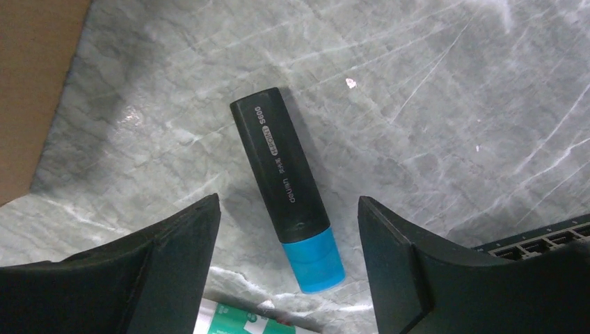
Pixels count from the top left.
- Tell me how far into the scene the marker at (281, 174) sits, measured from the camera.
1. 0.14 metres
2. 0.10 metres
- 1. 0.14 metres
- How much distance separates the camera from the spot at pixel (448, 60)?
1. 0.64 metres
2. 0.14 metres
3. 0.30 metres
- 2. 0.14 metres
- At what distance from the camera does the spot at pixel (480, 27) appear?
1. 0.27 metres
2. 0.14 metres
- 2. 0.14 metres
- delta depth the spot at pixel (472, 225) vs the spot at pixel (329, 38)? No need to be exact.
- 0.03 metres
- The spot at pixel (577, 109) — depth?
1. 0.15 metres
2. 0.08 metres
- 1. 0.15 metres
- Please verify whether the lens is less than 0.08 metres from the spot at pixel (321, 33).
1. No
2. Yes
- 1. No
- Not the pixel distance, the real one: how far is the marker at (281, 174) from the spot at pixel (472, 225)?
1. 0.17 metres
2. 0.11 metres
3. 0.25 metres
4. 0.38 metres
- 2. 0.11 metres
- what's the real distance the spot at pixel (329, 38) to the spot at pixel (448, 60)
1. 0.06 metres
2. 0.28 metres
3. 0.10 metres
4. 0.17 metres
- 1. 0.06 metres
